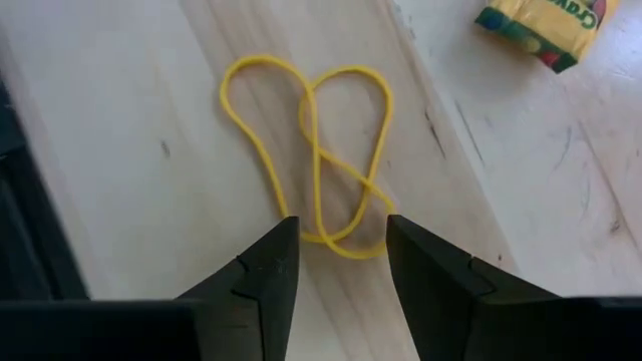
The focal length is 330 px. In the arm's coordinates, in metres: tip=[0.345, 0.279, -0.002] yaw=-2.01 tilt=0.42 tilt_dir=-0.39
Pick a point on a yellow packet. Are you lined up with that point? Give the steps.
Yellow packet: pixel (552, 26)
Spot straight below the gripper: (350, 233)
Gap right in the image ≈ 0.064 m
Gap up in the image ≈ 0.068 m
Image right, in the arm's axes = (cos(yaw), sin(yaw)) = (cos(-2.01), sin(-2.01)) = (-0.425, -0.905)
Image up, in the arm's axes = (-sin(yaw), cos(yaw)) = (0.905, -0.425)
Move = gap right · image right + gap up · image up = 0.064 · (-0.425, -0.905) + 0.068 · (0.905, -0.425) = (0.034, -0.087) m
New position = tip + move = (0.345, 0.279) + (0.034, -0.087) = (0.379, 0.192) m
Length of the move = √(0.034² + (-0.087)²) = 0.093 m
Lined up (within 0.02 m)? 0.093 ≥ 0.02, so no
